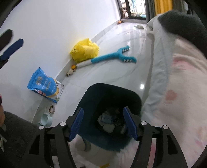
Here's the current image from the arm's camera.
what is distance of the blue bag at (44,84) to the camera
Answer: 55.7 centimeters
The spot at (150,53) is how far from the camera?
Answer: 71.1 centimeters
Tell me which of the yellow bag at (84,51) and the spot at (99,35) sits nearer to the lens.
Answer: the yellow bag at (84,51)
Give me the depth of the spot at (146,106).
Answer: 24.2 centimeters
